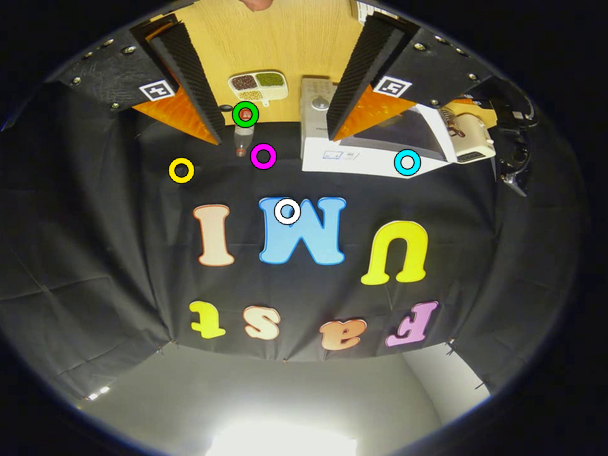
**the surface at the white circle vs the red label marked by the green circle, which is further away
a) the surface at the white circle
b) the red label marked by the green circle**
a)

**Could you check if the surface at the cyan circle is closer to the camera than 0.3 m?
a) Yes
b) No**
b)

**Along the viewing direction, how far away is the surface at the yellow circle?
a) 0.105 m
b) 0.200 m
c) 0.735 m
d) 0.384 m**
c)

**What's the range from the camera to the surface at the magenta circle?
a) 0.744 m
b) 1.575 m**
a)

